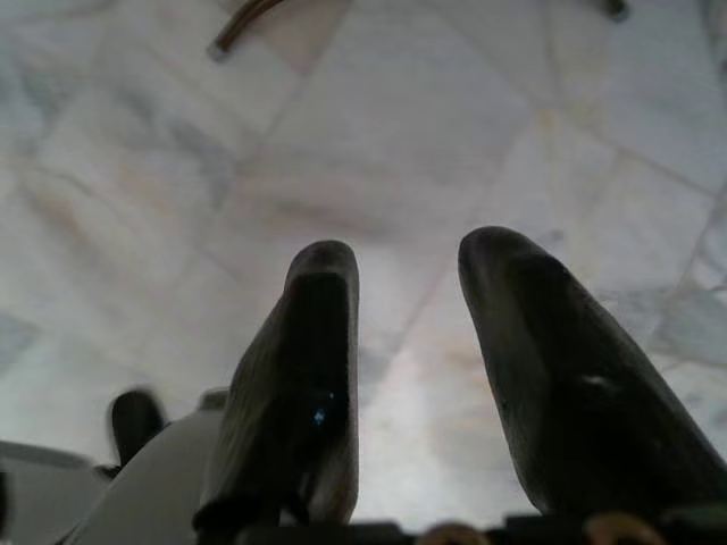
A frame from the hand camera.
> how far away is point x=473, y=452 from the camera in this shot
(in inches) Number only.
25.2
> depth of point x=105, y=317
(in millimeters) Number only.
644
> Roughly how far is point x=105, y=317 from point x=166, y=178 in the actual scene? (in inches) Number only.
8.5
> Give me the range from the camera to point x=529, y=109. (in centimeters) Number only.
70.9
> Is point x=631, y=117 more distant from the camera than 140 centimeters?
no
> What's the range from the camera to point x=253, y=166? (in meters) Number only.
0.670
